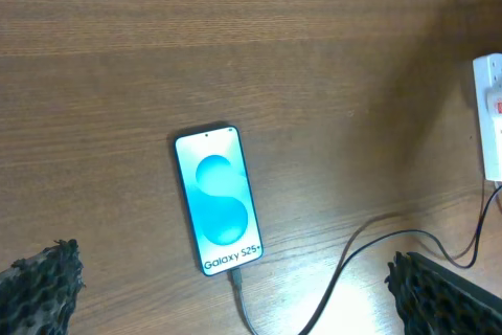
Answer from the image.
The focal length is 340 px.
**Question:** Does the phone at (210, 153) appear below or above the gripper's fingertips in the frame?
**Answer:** above

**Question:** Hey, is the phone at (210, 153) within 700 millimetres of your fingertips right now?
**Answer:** yep

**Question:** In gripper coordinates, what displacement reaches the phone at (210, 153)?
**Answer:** left: 34 millimetres; down: 99 millimetres; forward: 264 millimetres

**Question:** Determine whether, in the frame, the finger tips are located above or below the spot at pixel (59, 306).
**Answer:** above

